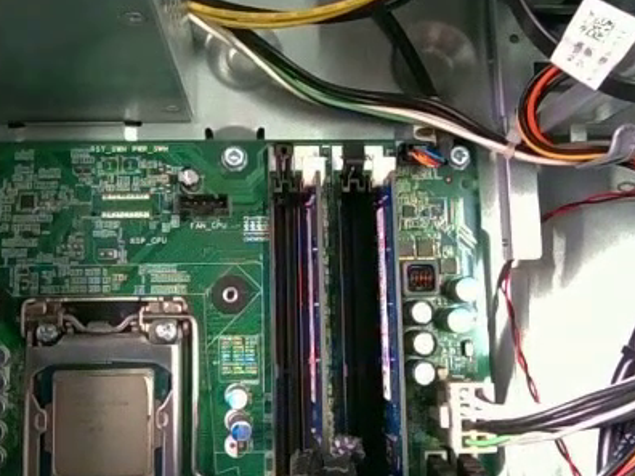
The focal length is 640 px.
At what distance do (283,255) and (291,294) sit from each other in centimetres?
1.2

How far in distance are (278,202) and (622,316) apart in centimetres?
12.5

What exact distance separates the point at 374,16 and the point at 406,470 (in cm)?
15.0

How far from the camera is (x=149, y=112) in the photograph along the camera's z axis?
0.201 metres

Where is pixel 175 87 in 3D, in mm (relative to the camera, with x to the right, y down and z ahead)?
(-41, -43, 180)

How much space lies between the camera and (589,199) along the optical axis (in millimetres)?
224

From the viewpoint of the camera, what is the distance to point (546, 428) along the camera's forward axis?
161mm

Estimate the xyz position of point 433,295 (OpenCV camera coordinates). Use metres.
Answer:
(0.035, 0.018, 0.197)

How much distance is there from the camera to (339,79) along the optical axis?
0.719 ft

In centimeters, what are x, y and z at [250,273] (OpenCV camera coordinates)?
(-2.1, 1.1, 19.9)

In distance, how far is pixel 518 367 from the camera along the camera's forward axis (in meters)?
0.213

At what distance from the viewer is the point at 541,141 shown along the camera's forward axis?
0.629 ft

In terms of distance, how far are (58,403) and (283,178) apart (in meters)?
0.095

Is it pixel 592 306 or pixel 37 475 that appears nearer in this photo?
pixel 37 475

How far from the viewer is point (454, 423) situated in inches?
6.97

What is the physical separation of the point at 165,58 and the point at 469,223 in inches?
4.24

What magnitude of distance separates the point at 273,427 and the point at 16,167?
11.5 cm

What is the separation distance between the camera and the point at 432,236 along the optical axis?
20.5cm

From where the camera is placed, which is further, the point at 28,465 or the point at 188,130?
the point at 188,130

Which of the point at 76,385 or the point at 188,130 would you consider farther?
the point at 188,130

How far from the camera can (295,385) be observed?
194 mm
